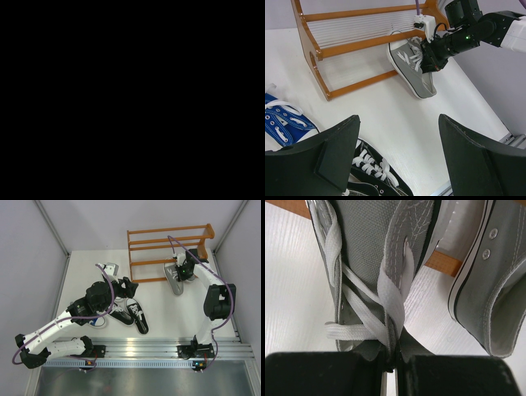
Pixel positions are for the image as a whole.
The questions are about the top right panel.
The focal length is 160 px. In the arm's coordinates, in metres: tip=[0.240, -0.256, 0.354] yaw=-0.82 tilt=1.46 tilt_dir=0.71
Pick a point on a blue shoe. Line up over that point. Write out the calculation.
Blue shoe: pixel (281, 126)
Spot straight below the gripper: (361, 168)
Gap right in the picture ≈ -0.194 m
Gap up in the picture ≈ 0.076 m
Picture right, in the arm's axes = (cos(yaw), sin(yaw)) = (cos(-0.82), sin(-0.82)) = (0.682, -0.731)
Picture up, in the arm's axes = (-sin(yaw), cos(yaw)) = (0.731, 0.682)
Move = gap right · picture right + gap up · picture up = -0.194 · (0.682, -0.731) + 0.076 · (0.731, 0.682) = (-0.077, 0.194) m
Goal = tip + move = (0.240, -0.256) + (-0.077, 0.194) = (0.163, -0.062) m
Length of the move = √((-0.077)² + 0.194²) = 0.209 m
Lined up to begin with (within 0.02 m)? 0.209 ≥ 0.02, so no
